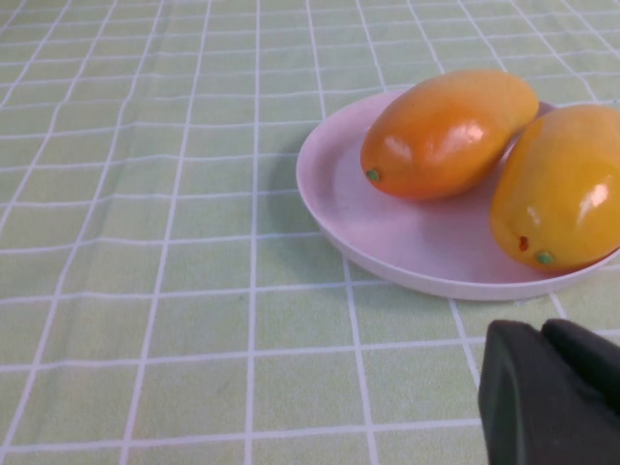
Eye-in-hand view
### Width across the mango @ (444, 133), please. (in mm) Roughly is fine. Write numbers in words.
Sixty-four millimetres

### In three-dimensional space, how far apart are the pink plate @ (436, 247) and the mango @ (444, 133)? (in mm) Roughly is fine. Write numbers in words.
Fifty-nine millimetres

